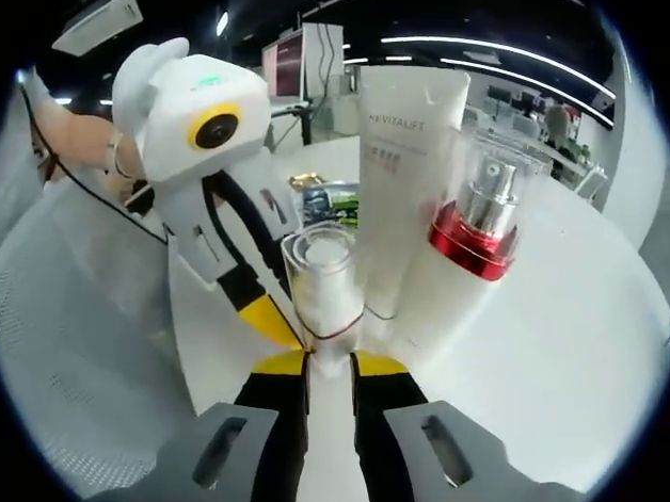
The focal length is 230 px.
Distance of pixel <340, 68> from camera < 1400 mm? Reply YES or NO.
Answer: NO.
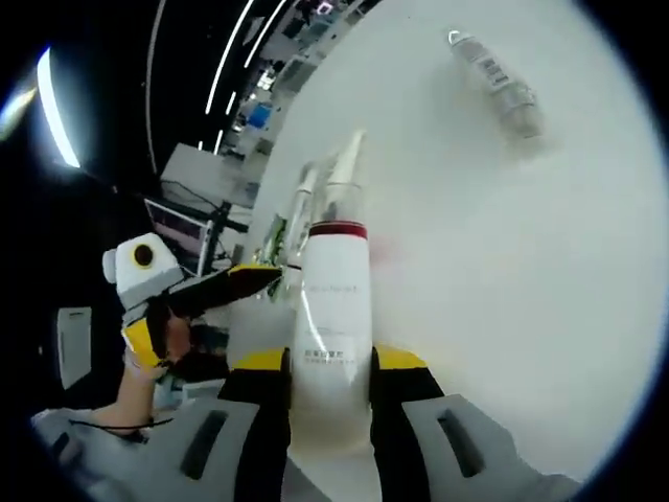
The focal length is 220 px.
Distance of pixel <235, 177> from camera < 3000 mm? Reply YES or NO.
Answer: NO.
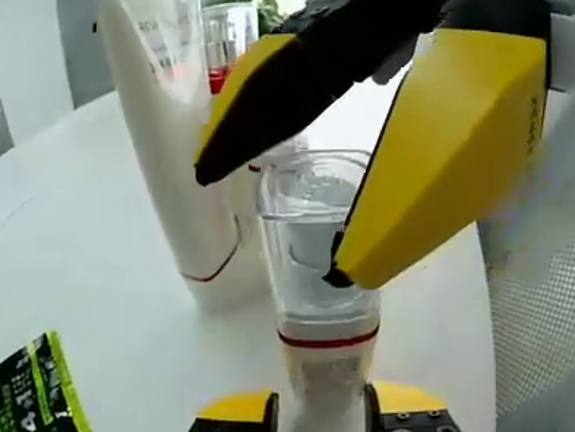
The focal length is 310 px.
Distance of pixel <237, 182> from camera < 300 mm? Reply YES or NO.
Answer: YES.
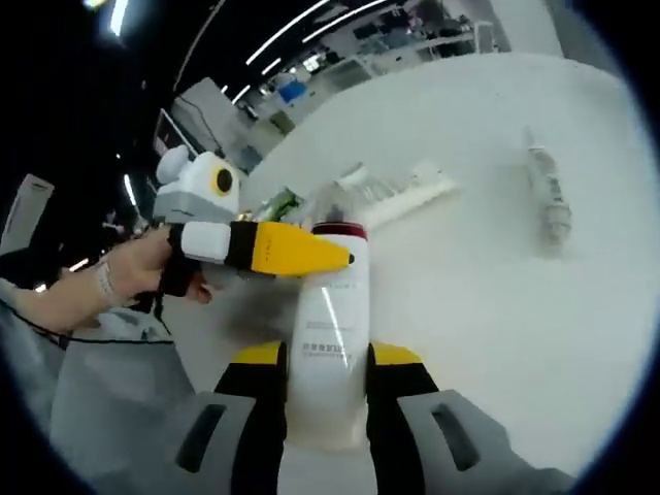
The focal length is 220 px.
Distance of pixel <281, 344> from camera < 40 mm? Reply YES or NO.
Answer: NO.
